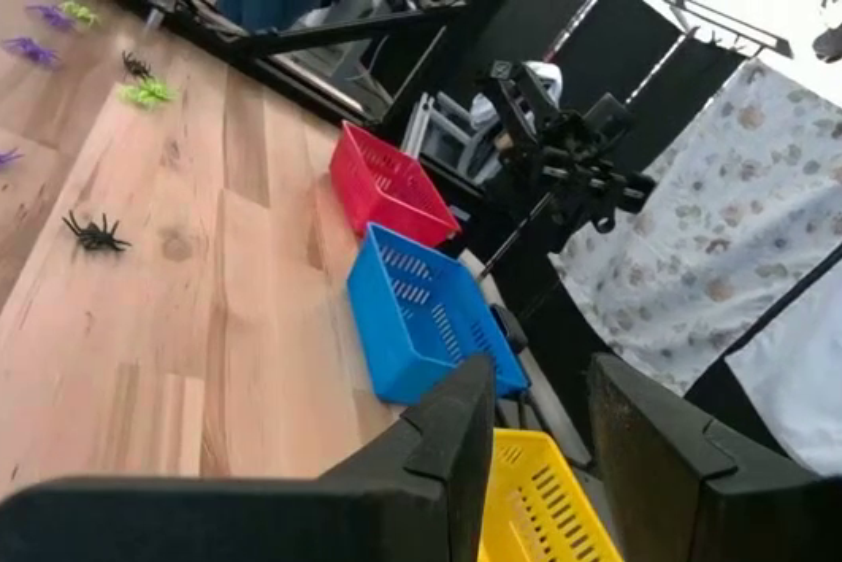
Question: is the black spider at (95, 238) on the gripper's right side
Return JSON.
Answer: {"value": false}

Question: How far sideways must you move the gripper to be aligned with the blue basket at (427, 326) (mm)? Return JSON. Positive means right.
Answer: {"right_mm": -79}

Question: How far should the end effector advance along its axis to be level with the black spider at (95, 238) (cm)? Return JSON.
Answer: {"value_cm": 19}

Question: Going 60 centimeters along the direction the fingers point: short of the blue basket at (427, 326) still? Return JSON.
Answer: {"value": false}

